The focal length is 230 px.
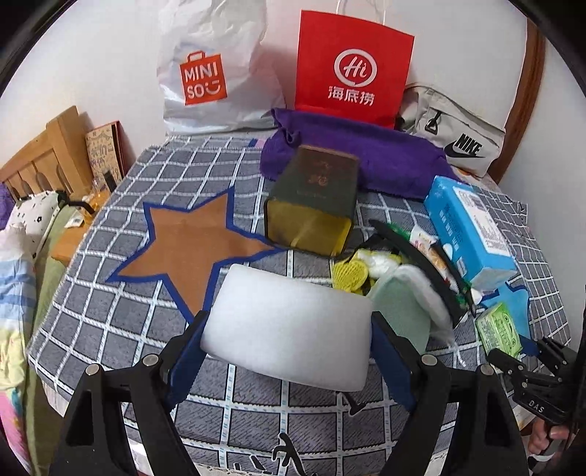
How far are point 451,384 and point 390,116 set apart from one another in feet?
1.672

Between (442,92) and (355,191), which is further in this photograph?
(442,92)

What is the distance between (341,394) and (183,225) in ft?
0.771

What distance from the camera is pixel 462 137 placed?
1.189 feet

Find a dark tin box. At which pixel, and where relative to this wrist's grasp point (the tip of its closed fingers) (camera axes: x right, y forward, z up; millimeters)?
(315, 205), offset (22, 53, 75)

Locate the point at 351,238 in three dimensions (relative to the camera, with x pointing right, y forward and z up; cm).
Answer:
(6.9, 24.8, 1.8)

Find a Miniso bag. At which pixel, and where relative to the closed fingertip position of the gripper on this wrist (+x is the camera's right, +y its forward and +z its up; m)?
(209,70), offset (-0.132, 0.130, 0.339)

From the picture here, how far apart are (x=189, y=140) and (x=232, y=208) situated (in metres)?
0.228

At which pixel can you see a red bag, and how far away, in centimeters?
[353,70], 31.6 centimeters

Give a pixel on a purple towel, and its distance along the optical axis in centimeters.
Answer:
(366,154), 36.8 centimeters

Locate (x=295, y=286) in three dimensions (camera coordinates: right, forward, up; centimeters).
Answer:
(0.3, 10.8, -1.5)

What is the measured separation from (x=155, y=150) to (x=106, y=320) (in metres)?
0.316

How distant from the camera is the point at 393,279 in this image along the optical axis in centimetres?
15.9

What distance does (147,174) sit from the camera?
29.6cm

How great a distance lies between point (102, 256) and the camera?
195mm

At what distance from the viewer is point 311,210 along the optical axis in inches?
7.31

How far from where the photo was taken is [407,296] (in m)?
0.158

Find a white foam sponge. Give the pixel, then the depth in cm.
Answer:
(289, 326), 9.7 cm

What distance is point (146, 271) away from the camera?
199 millimetres

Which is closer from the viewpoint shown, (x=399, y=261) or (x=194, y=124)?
(x=399, y=261)

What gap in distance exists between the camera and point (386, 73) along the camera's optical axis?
30.9cm

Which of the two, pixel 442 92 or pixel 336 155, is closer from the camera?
pixel 336 155
